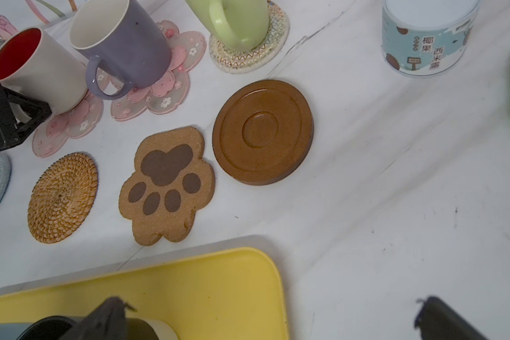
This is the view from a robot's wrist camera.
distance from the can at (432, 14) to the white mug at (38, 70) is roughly 43.5 cm
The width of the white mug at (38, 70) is 7.6 cm.
